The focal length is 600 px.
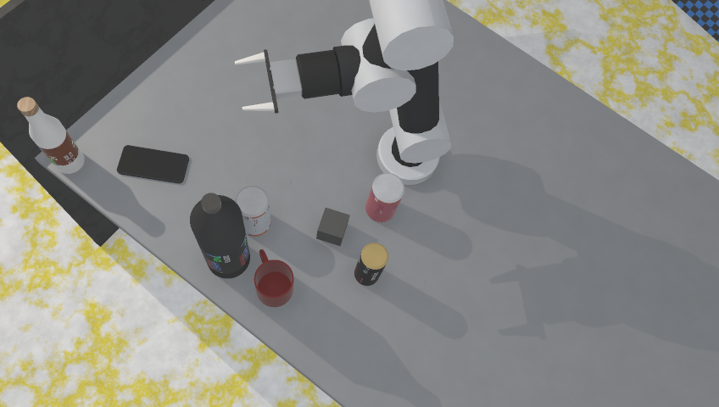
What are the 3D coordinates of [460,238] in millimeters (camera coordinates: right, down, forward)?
(222, 77, 1313)

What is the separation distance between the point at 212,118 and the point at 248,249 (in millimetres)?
352

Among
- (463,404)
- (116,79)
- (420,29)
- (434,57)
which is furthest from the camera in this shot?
(116,79)

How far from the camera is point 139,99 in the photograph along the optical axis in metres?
1.353

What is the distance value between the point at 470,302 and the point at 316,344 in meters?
0.333

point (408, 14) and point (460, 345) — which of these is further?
point (460, 345)

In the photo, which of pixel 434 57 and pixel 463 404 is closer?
pixel 434 57

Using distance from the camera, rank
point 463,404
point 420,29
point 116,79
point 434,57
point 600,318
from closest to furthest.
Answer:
point 420,29 → point 434,57 → point 463,404 → point 600,318 → point 116,79

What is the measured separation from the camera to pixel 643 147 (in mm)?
1454

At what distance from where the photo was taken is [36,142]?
1.141 m

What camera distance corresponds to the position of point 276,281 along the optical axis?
122.8cm

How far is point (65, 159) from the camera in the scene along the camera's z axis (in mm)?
1217

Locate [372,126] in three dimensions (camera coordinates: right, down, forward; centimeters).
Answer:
(3.0, -17.8, 139.3)

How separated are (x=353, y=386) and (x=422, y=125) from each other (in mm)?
523

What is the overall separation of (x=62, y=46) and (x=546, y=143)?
3.706ft

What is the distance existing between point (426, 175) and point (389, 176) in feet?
0.467

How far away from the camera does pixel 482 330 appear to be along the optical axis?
1.242 meters

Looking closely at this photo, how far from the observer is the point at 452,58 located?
1.490 m

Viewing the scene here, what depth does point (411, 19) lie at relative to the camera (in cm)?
83.5

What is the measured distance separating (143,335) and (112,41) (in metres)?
0.987

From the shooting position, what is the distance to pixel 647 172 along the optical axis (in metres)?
1.429

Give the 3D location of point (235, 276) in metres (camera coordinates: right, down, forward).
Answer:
(-0.253, 0.149, 1.224)

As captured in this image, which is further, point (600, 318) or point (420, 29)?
point (600, 318)
